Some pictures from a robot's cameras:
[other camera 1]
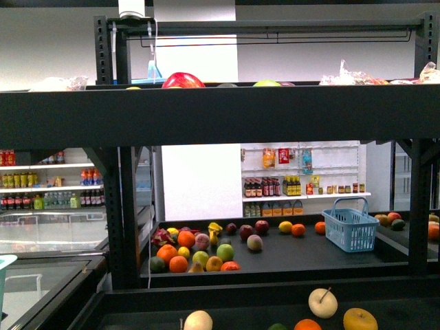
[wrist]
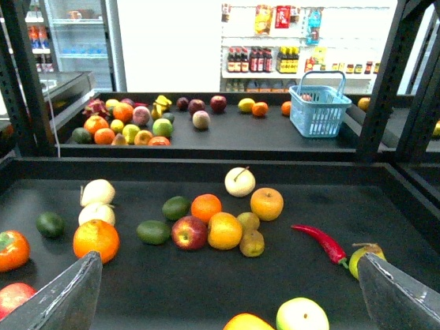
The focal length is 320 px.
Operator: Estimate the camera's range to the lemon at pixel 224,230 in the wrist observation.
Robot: Somewhere near 69.8 cm.
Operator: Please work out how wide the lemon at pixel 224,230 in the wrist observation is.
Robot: About 7.6 cm across.
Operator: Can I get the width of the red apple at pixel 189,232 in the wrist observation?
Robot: Maybe 8.0 cm.
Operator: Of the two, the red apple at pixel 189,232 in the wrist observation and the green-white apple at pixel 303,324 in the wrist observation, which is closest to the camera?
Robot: It's the green-white apple.
